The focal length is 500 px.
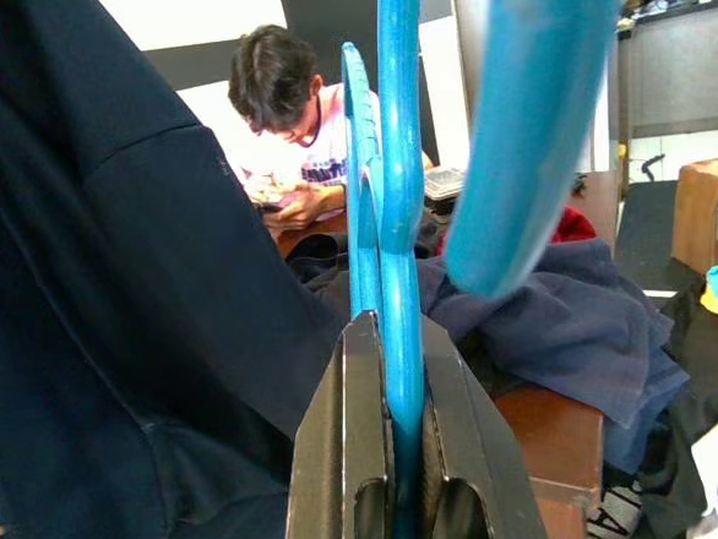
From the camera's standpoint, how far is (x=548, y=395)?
36.0cm

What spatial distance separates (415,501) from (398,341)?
2.3 centimetres

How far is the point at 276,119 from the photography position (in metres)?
0.940

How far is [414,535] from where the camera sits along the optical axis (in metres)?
0.074

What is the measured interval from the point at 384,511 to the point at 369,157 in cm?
6.8

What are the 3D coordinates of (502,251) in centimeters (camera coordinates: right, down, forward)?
(2.2, -0.3, 7.6)

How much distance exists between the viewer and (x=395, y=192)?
75 mm

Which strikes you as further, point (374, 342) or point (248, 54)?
point (248, 54)

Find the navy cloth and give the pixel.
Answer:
(104, 279)

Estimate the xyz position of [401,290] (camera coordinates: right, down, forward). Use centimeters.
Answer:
(0.6, 0.3, 7.6)

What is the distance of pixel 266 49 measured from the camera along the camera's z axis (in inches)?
35.20

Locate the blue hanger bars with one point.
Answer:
(400,158)

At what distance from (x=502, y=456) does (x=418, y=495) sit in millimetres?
14

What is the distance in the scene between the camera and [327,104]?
0.991m

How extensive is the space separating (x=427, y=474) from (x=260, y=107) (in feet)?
3.091

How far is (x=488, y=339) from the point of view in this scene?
0.377 meters

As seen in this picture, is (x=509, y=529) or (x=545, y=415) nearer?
(x=509, y=529)

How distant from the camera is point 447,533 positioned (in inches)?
2.66

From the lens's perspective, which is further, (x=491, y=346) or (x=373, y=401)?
(x=491, y=346)
